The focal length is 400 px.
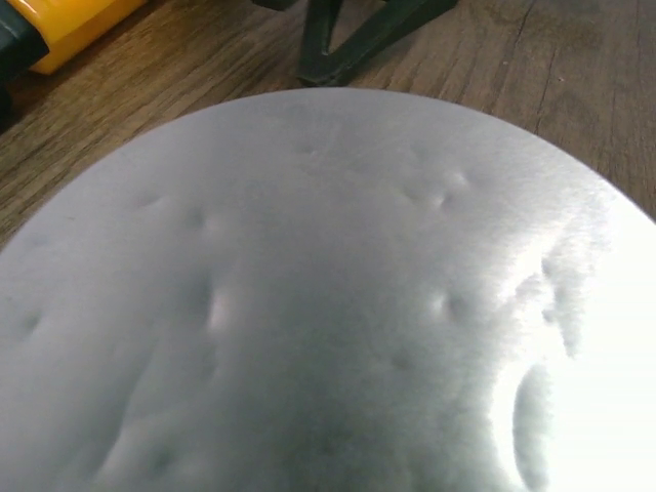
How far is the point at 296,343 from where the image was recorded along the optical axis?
4.0cm

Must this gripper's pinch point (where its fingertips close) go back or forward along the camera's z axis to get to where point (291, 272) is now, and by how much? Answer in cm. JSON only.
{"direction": "back", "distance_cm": 4.9}

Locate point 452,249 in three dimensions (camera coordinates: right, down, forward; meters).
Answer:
(0.015, 0.000, 0.049)

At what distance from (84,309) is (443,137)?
2.06 inches

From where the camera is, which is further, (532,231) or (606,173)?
(606,173)

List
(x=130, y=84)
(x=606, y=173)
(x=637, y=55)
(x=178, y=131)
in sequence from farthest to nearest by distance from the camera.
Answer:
(x=637, y=55) → (x=130, y=84) → (x=606, y=173) → (x=178, y=131)

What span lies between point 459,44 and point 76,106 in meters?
0.188

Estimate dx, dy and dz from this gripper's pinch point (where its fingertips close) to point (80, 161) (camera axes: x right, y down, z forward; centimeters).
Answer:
(-9.6, -6.8, 5.6)

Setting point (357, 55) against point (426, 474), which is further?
point (357, 55)

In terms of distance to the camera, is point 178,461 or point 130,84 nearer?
point 178,461

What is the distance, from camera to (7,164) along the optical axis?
14.9cm

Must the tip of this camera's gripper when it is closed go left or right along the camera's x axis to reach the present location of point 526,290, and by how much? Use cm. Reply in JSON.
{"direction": "right", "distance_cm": 2.1}

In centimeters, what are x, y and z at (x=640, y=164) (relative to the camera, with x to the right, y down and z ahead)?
(12.4, -3.4, 15.9)

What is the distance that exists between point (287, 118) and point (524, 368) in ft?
0.149

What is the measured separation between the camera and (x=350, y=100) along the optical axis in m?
0.062

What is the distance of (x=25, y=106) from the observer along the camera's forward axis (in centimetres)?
17.0

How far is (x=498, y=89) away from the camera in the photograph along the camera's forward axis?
18.7 cm

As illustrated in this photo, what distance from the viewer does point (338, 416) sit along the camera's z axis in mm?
36

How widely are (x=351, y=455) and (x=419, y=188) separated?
35 millimetres

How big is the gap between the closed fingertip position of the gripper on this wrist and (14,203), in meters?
0.129

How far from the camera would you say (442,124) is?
0.061 meters

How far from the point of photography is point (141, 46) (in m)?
0.201

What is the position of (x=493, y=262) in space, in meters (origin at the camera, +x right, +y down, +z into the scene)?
(0.019, 0.002, 0.047)

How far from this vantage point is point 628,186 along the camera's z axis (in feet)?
0.498

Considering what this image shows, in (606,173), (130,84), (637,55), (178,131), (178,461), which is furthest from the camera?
(637,55)

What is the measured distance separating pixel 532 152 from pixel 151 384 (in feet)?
0.186
